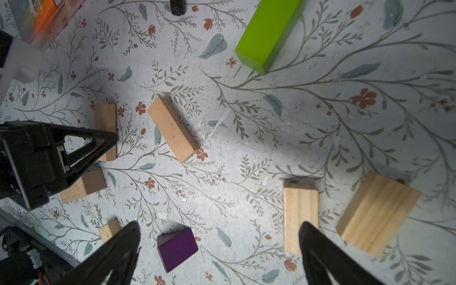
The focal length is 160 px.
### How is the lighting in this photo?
The lighting is rather dim, with darker areas toward the edges.

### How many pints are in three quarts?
Six pints

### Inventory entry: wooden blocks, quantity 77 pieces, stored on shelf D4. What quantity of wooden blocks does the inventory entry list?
77 pieces

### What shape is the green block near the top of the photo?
It is a long rectangular block.

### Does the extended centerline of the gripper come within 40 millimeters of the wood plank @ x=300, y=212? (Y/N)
N.

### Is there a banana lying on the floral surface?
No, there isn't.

